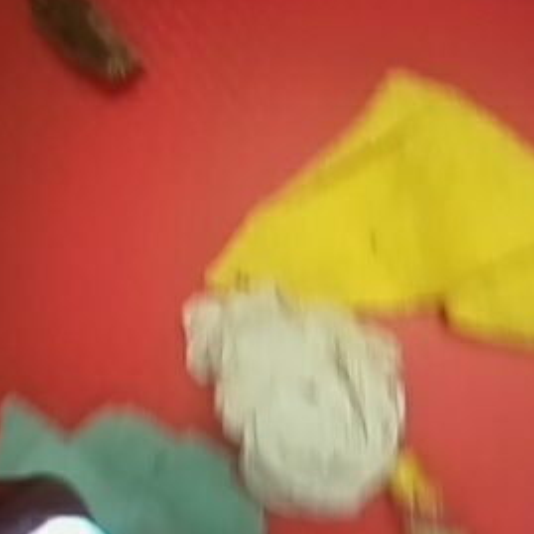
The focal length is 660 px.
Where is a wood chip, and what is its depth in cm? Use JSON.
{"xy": [86, 32], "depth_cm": 25.8}
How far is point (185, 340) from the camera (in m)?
0.254
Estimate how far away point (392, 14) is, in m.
0.280
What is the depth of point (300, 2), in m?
0.278
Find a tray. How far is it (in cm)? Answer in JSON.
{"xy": [2, 268], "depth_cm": 25.5}
